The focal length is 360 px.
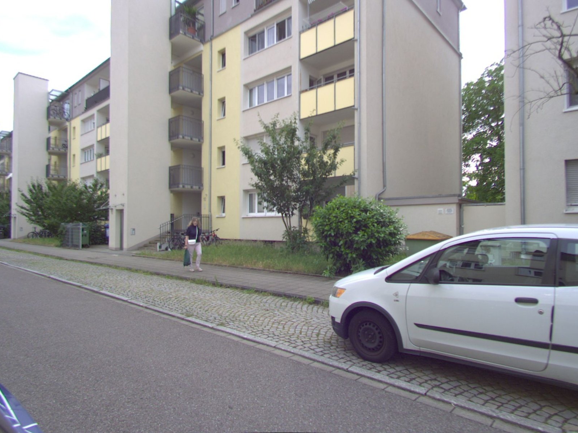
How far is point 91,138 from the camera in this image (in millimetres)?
33433

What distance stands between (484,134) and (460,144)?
14.2m

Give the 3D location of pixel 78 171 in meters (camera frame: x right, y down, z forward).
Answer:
(-20.93, -4.38, 35.61)

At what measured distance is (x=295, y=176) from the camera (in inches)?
467

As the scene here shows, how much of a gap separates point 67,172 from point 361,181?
3506cm

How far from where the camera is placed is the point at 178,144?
21564 millimetres

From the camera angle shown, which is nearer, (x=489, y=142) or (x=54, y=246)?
(x=54, y=246)

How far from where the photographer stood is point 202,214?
24219 mm

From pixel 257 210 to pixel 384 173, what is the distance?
6.89m

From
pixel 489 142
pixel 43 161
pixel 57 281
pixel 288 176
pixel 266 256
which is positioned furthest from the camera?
pixel 43 161

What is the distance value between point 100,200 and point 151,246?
1142cm

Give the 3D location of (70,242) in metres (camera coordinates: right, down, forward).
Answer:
(-13.35, 1.54, 21.98)

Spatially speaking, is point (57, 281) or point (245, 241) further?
point (245, 241)

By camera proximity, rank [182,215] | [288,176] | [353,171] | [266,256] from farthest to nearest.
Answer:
[182,215] > [353,171] > [266,256] > [288,176]

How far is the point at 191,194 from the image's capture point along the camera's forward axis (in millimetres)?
23433

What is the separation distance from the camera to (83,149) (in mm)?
34696

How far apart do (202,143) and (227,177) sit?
3.24 m

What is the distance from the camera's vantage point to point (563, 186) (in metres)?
10.1

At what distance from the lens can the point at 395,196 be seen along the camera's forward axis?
52.8 ft

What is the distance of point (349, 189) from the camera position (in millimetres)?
14936

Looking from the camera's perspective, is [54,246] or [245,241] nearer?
[245,241]

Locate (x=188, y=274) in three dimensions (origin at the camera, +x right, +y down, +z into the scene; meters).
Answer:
(-2.91, 1.65, 10.43)

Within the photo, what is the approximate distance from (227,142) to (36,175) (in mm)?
27873
